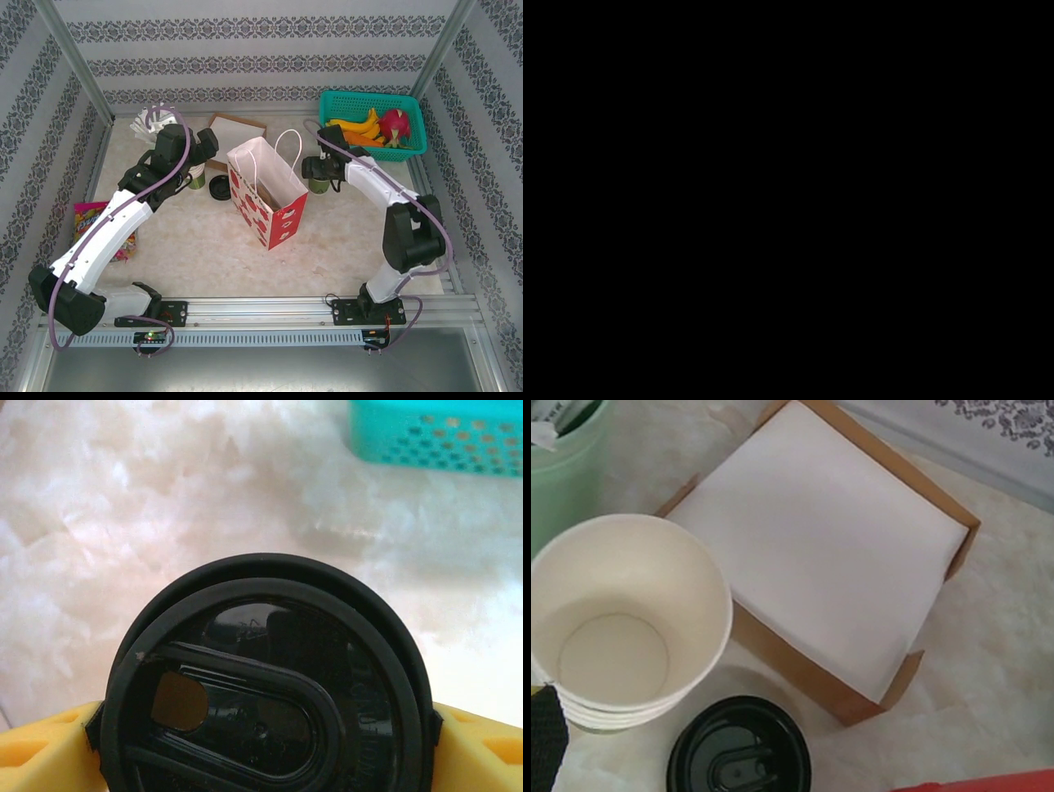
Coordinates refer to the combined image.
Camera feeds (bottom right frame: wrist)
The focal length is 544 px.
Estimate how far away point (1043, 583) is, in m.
0.56
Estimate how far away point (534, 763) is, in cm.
8.7
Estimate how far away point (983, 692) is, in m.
0.47
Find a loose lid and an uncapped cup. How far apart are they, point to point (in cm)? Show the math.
Loose lid: pixel (739, 770), depth ≈ 34.4 cm
Uncapped cup: pixel (622, 619), depth ≈ 32.7 cm
Offset in the image plane ≈ 12.1 cm
Depth offset = 34.4 - 32.7 = 1.7 cm
Straight-line distance = √(offset in the image plane² + depth offset²) = √(12.1² + 1.7²) = 12.2 cm
